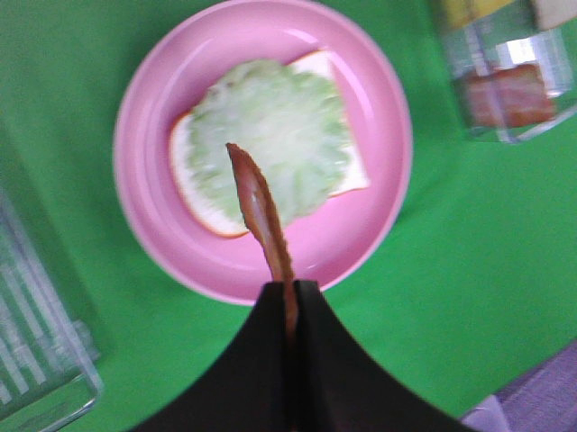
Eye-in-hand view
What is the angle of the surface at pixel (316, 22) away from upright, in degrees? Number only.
27
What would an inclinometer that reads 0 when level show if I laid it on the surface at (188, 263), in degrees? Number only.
57
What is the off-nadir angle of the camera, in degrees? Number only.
19
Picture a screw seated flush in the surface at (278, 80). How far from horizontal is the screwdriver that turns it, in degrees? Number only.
86
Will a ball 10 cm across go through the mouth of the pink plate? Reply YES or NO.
YES
